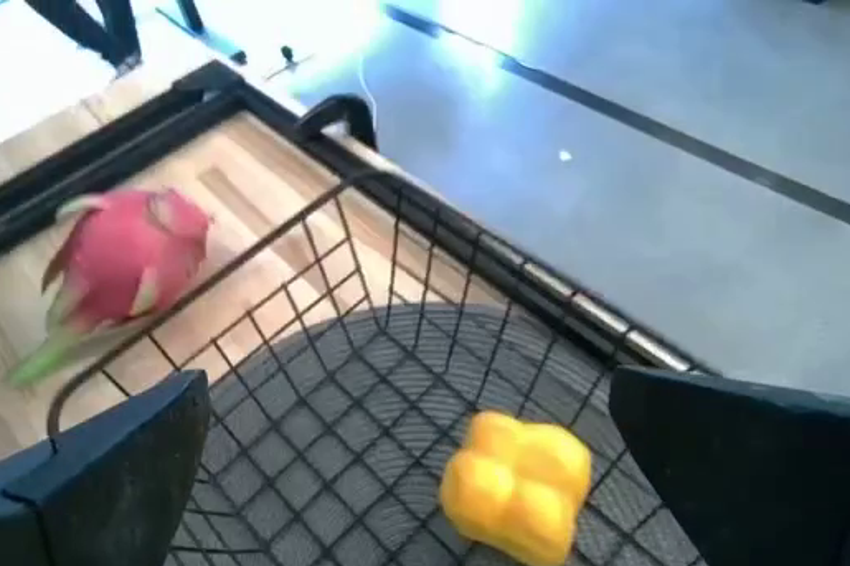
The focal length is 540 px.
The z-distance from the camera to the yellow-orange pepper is 25.3 centimetres.
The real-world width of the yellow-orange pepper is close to 6.4 centimetres.
